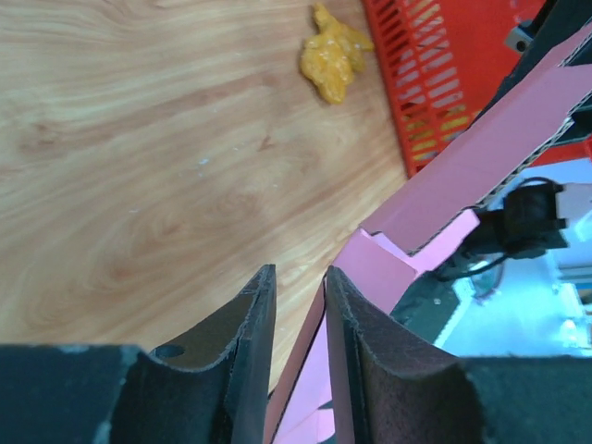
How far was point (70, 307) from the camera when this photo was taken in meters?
0.279

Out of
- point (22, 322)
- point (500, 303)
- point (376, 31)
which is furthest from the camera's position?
point (500, 303)

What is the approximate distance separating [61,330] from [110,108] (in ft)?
0.563

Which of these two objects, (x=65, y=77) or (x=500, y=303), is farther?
(x=500, y=303)

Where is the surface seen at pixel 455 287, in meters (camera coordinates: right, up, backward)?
(0.230, -0.094, -0.568)

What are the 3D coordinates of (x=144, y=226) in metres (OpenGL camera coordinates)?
(-0.121, -0.003, -0.321)

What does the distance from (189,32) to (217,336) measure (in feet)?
1.208

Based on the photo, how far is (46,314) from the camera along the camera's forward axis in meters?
0.269

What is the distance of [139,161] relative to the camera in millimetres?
328

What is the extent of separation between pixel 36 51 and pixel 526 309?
0.783m

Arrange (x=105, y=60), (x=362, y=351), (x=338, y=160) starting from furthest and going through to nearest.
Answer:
1. (x=338, y=160)
2. (x=105, y=60)
3. (x=362, y=351)

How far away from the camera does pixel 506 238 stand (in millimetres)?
518

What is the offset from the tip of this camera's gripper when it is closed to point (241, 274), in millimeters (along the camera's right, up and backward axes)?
(-51, -29, -217)

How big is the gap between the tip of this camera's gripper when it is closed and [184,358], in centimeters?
8.4

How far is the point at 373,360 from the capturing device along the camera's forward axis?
0.067 metres

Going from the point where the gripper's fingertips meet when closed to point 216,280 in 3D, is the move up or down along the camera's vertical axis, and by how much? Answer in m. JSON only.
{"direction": "down", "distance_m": 0.032}

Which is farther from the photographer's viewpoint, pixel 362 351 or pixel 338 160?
pixel 338 160

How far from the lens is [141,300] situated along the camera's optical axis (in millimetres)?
309

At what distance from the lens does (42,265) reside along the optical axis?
273mm

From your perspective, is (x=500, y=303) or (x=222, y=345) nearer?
(x=222, y=345)

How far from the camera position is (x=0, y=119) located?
27.4 cm

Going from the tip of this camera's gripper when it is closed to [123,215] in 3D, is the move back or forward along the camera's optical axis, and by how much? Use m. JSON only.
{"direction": "forward", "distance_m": 0.163}

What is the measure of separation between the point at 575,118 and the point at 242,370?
0.203m

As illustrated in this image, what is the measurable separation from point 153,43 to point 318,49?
19.2 cm

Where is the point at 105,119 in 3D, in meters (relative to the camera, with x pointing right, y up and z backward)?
(-0.150, 0.081, -0.317)

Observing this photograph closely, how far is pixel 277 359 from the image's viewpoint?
0.373m

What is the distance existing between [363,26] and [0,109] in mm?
453
